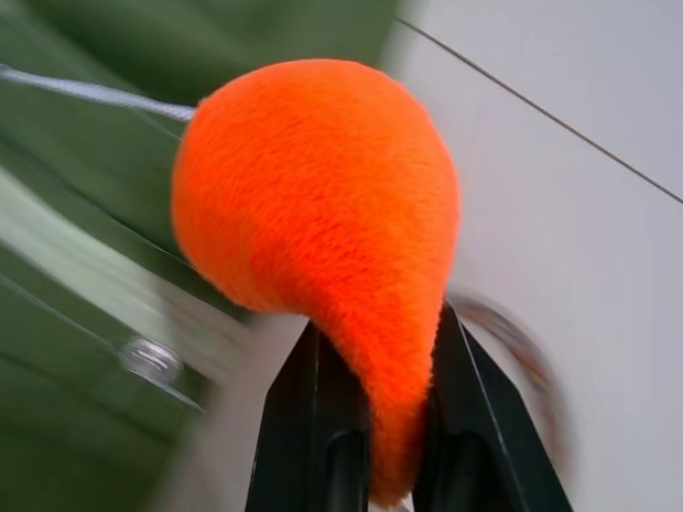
measured depth of the orange fluffy ball located at (318,200) (millimeters) = 65
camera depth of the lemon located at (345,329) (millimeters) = Not visible.
